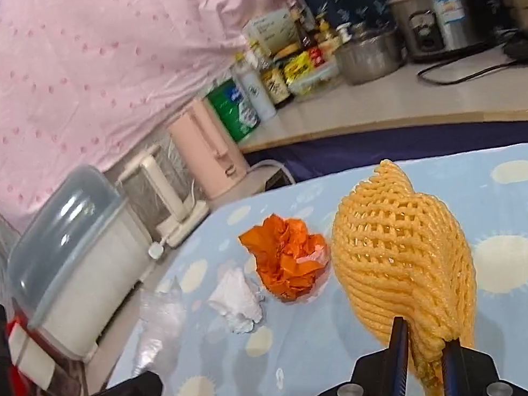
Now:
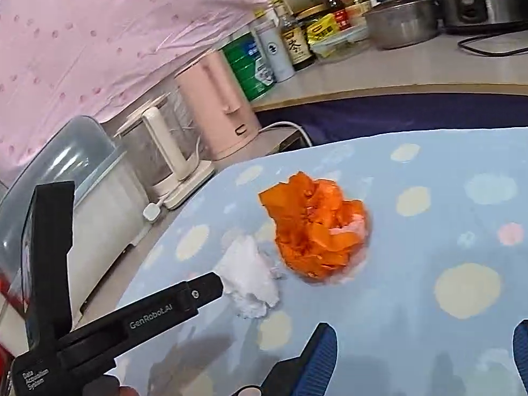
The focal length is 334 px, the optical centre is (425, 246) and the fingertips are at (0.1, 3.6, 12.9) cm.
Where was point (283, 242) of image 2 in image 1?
[262, 271]
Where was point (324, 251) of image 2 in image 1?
[291, 276]
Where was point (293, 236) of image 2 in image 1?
[268, 266]
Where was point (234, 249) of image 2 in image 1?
[226, 279]
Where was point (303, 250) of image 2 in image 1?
[278, 276]
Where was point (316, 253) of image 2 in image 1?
[286, 279]
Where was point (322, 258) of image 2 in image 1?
[290, 282]
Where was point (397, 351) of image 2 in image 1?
[347, 351]
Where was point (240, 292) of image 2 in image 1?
[232, 313]
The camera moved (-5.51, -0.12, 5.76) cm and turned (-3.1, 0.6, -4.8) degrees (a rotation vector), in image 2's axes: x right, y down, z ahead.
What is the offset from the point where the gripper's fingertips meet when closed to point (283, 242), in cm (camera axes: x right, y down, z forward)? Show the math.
Match in image 1: (262, 271)
Lens distortion: too large to triangulate
Depth ~ 25.5 cm
Right of the camera ~ -11.6 cm
Down from the camera ~ -0.3 cm
From the fingertips = (right, down, depth) - fingertips = (-11.6, -0.3, 25.5) - (0.1, 3.6, 12.9) = (-11.7, -3.9, 12.6) cm
Is that point where the fingertips would close? no
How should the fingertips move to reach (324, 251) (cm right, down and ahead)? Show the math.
Match in image 1: (291, 276)
Lens distortion: too large to triangulate
Depth ~ 23.3 cm
Right of the camera ~ -7.2 cm
Down from the camera ~ 0.4 cm
From the fingertips = (right, down, depth) - fingertips = (-7.2, 0.4, 23.3) - (0.1, 3.6, 12.9) = (-7.3, -3.2, 10.4) cm
Is that point where the fingertips would close? no
